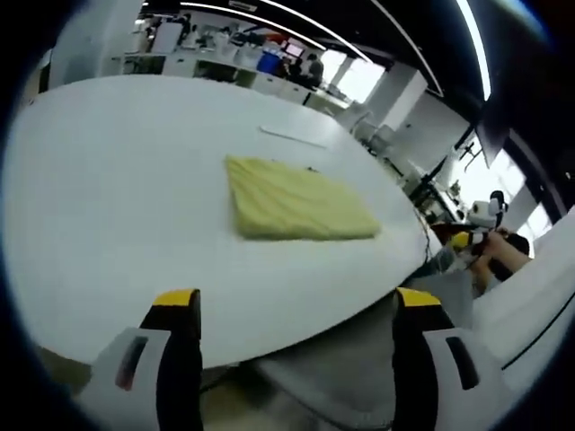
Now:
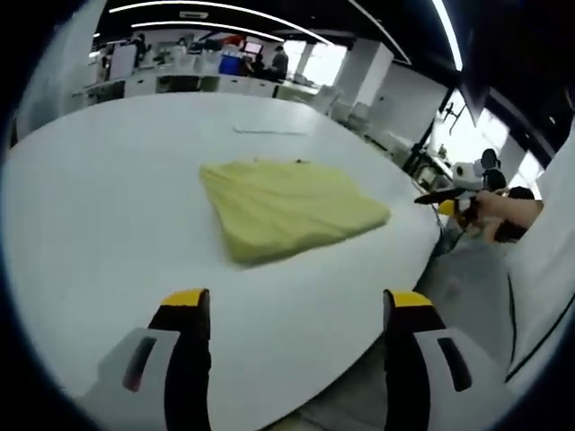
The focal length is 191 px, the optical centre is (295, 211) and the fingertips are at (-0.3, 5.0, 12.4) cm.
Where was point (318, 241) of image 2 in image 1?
[312, 237]
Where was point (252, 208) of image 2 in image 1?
[264, 200]
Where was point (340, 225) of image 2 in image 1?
[334, 229]
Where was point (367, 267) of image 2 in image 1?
[347, 267]
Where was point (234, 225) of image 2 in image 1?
[246, 208]
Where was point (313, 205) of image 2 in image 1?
[314, 208]
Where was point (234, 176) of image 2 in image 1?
[254, 170]
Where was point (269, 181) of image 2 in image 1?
[281, 181]
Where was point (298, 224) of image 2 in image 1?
[300, 220]
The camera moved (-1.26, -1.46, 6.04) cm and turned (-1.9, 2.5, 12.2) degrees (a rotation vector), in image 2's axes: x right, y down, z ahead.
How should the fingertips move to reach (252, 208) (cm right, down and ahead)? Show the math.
Same point in image 1: (264, 200)
Lens distortion: small
Without the rotation = (264, 200) rotated by (1.9, -2.5, -12.2) degrees = (253, 201)
Disparity in y = 201 - 208 = -7 px, too small to triangulate
Depth by eye ≈ 27.7 cm
Right of the camera = (x - centre x) × depth / focal length = (252 - 295) × 27.7 / 191 = -6.2 cm
Down from the camera = (y - centre y) × depth / focal length = (208 - 211) × 27.7 / 191 = -0.4 cm
Offset = (right, down, depth) - fingertips = (-6.2, -0.4, 27.7) - (-0.3, 5.0, 12.4) = (-5.9, -5.4, 15.3) cm
If I closed now, would that point be between the fingertips? no
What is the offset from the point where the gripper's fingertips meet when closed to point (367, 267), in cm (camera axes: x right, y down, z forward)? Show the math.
Same point in image 1: (347, 267)
Lens distortion: small
Without the rotation = (347, 267) rotated by (1.9, -2.5, -12.2) degrees = (348, 249)
Disparity in x = 348 - 367 = -19 px
Pixels from centre = 348 - 295 = 53 px
Depth = (focal length × move right - pixels from centre × move ahead) / disparity = (191 × (-1.26) - 53 × 6.04) / (-19) = (-240.66 - 320.12) / (-19) = -560.78 / (-19) = 29.5 cm
Right of the camera ≈ 12.0 cm
Down from the camera ≈ 9.4 cm
Offset = (right, down, depth) - fingertips = (12.0, 9.4, 29.5) - (-0.3, 5.0, 12.4) = (12.3, 4.4, 17.1) cm
If I closed now, would that point be between the fingertips? no
